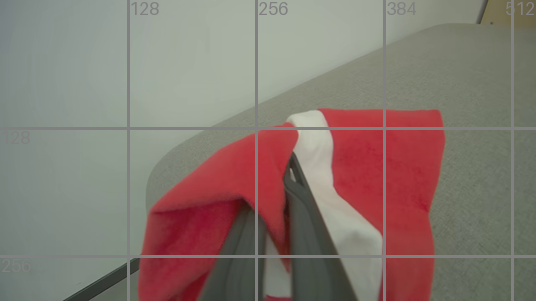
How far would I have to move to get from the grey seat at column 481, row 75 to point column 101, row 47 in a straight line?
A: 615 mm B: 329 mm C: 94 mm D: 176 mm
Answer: A: 615 mm
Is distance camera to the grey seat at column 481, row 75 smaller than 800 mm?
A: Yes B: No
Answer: A: Yes
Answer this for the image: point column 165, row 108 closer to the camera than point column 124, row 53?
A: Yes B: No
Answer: B: No
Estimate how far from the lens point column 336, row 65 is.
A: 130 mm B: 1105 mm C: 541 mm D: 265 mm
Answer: C: 541 mm
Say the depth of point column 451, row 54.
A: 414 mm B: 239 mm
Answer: A: 414 mm
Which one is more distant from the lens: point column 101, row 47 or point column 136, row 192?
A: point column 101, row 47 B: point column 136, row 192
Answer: B: point column 136, row 192
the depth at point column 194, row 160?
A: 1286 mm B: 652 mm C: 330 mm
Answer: C: 330 mm
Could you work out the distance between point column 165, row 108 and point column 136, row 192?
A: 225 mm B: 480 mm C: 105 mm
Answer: A: 225 mm
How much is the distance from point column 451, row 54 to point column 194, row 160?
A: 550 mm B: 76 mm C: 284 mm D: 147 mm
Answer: A: 550 mm
